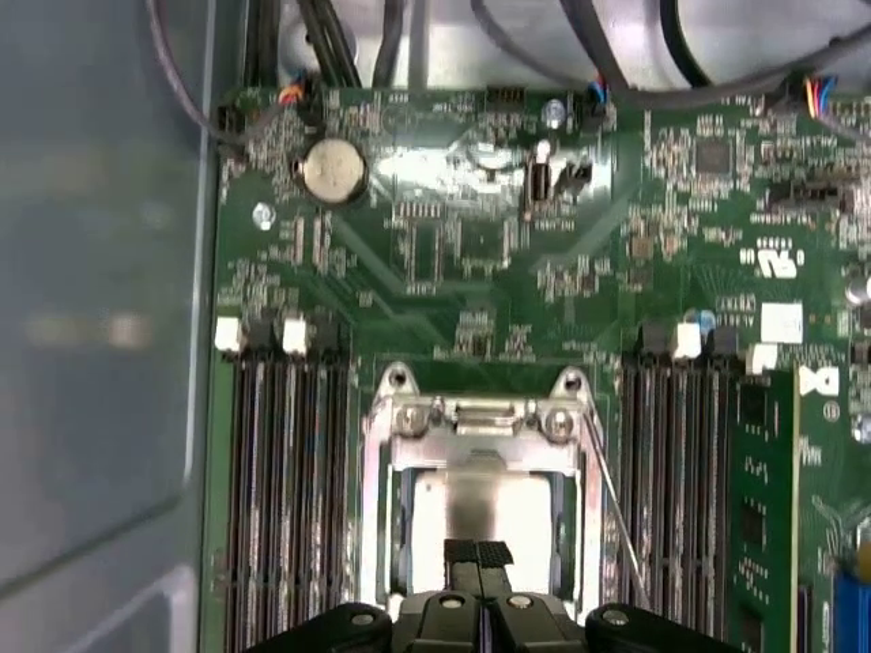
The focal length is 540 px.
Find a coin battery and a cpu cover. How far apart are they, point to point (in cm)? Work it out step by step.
Coin battery: pixel (331, 170), depth ≈ 17.2 cm
Cpu cover: pixel (471, 421), depth ≈ 16.8 cm
Gap in the image plane ≈ 9.1 cm
Depth gap = 17.2 - 16.8 = 0.4 cm
Total distance = sqrt(gap in the image plane^2 + depth gap^2) = sqrt(9.1^2 + 0.4^2) = 9.1 cm
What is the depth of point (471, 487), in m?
0.17
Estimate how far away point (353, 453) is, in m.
0.17
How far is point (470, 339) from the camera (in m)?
0.17
